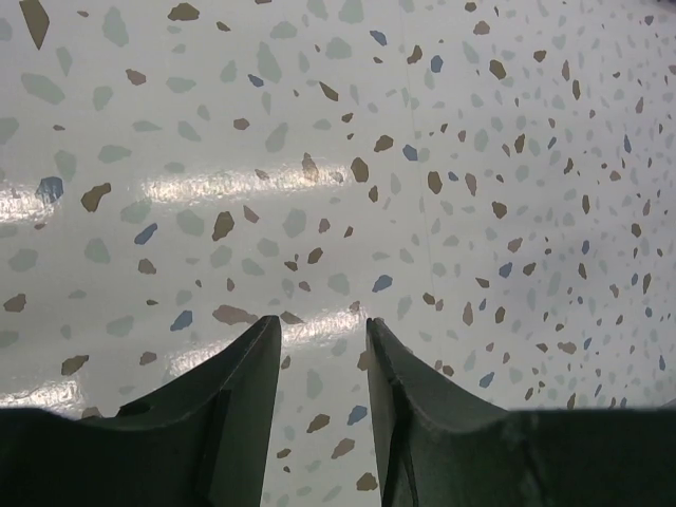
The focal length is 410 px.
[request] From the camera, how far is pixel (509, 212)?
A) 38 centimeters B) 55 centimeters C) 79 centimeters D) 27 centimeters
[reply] A
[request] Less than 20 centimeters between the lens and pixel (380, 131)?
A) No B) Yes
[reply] A
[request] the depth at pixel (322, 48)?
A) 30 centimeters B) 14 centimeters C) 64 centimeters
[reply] A
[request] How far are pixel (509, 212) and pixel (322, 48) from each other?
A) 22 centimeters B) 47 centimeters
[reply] A
